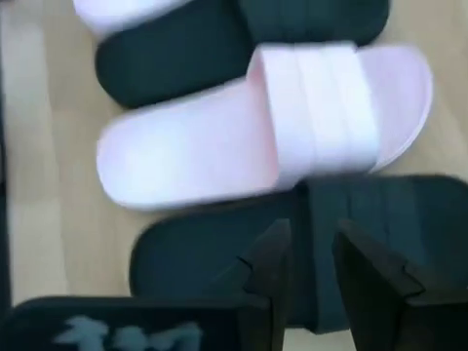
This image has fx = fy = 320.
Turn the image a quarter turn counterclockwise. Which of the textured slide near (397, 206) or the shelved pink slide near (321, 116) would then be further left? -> the shelved pink slide
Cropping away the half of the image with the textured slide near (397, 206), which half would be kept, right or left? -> left
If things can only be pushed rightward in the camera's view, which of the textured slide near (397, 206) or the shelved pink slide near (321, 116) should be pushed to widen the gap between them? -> the textured slide
